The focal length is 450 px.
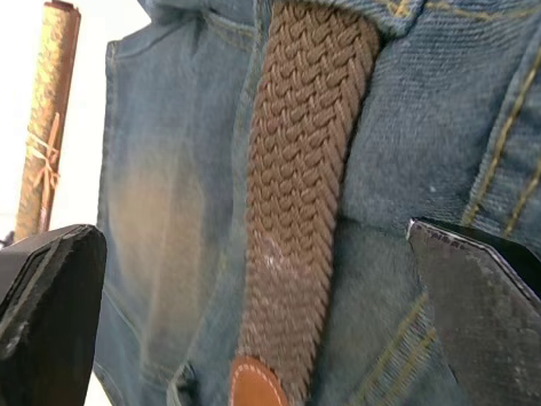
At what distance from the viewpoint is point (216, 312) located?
0.615 ft

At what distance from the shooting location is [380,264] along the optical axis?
0.116m

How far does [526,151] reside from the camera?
0.287 ft

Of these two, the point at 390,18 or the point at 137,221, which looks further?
the point at 137,221

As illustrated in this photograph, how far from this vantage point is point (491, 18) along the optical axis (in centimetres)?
9.3

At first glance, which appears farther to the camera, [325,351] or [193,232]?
[193,232]

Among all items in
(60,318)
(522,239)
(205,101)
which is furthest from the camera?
(205,101)

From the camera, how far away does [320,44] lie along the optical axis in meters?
0.113

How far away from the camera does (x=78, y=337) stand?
0.245ft

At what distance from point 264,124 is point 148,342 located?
0.188 meters

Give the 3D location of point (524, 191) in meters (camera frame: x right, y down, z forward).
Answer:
(0.047, -0.002, 0.088)

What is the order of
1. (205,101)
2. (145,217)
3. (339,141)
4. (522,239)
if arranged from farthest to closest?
1. (145,217)
2. (205,101)
3. (339,141)
4. (522,239)

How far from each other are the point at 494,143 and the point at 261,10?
80mm

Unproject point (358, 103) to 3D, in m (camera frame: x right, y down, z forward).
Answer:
(0.021, -0.024, 0.111)

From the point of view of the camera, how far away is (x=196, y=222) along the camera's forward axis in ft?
0.715

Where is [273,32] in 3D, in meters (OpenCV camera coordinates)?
(0.001, -0.047, 0.126)

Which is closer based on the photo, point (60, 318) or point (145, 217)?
point (60, 318)

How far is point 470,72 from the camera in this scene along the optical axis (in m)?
0.095

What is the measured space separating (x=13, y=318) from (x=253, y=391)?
10.1cm

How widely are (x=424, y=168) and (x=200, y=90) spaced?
0.138 m

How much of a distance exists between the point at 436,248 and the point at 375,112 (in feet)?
0.121

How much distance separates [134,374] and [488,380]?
271mm

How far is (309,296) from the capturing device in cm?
13.0
